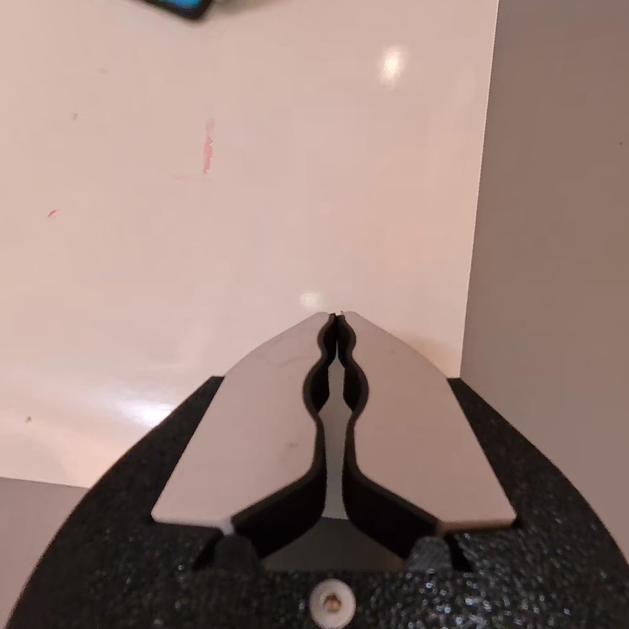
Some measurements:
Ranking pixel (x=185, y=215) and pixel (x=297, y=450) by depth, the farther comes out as pixel (x=185, y=215).
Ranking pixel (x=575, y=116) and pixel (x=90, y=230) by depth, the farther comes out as pixel (x=575, y=116).
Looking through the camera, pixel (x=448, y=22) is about 18.7 centimetres away.
